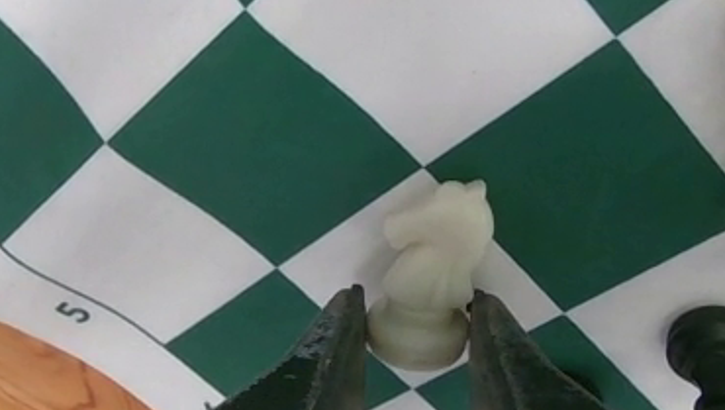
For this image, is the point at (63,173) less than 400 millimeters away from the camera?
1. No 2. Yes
2
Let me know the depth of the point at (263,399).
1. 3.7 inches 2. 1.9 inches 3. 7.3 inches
1
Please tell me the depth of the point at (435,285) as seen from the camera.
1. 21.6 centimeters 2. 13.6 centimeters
2
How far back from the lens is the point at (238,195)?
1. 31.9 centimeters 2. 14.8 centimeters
2
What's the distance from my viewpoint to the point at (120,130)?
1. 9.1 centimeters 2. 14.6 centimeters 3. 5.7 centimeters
2
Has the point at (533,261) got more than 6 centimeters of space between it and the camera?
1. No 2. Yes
2
